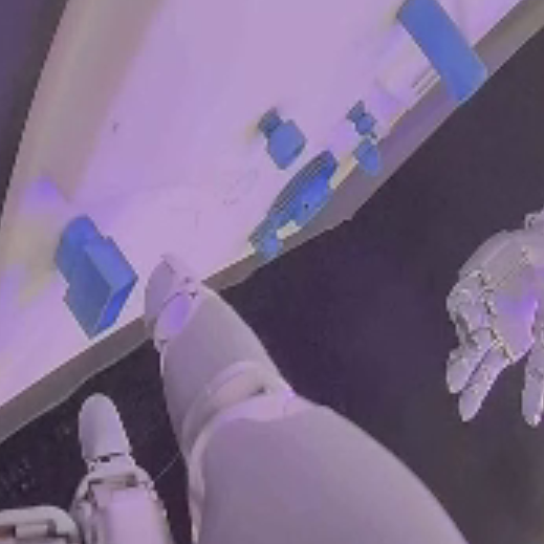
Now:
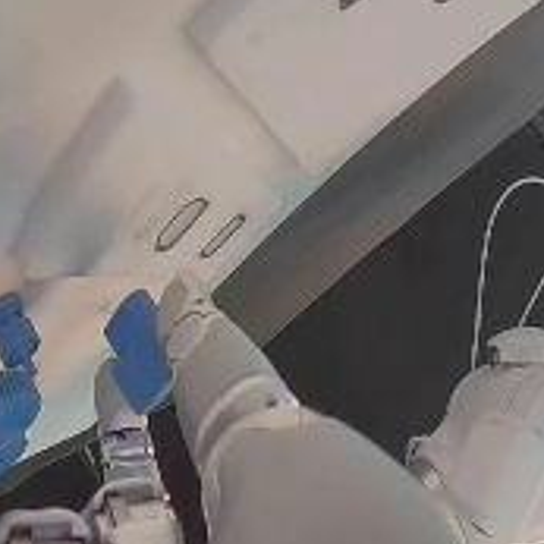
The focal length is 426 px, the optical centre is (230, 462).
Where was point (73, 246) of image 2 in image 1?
[393, 86]
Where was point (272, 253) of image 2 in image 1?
[422, 103]
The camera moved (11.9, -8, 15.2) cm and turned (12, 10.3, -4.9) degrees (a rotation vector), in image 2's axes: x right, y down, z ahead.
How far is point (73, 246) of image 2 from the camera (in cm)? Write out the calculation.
In image 1: (393, 86)
Lens distortion: too large to triangulate
Depth ≈ 11.5 cm
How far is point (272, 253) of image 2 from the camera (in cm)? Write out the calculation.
In image 1: (422, 103)
Lens distortion: too large to triangulate
Depth ≈ 28.7 cm
